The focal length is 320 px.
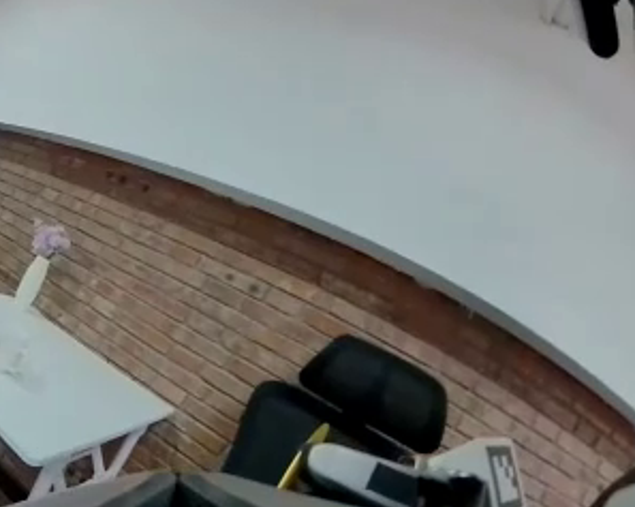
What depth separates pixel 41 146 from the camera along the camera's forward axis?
1178 millimetres

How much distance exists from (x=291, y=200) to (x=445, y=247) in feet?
1.45

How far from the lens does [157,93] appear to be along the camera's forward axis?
1.09 meters

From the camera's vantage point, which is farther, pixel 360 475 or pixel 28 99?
pixel 28 99

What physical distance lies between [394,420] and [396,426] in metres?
0.02

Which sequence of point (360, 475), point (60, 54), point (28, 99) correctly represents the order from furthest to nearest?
point (60, 54) > point (28, 99) > point (360, 475)

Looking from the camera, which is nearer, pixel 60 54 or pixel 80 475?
pixel 80 475

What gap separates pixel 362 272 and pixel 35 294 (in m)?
1.15

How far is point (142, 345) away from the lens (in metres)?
0.92

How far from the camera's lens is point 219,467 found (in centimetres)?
82.4

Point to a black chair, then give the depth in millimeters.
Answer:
[373, 392], 776 millimeters

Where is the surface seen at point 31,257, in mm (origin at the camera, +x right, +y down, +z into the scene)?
(-1159, -30, 988)

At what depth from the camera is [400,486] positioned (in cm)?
19.8

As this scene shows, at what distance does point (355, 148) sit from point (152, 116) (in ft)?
2.32

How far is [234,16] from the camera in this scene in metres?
1.23

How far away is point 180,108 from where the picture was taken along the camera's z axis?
3.486ft

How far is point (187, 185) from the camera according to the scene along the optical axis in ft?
3.68

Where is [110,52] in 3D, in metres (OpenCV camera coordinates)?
(-0.829, -0.974, 1.180)

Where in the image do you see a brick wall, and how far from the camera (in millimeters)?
(195,268), 1021 millimeters
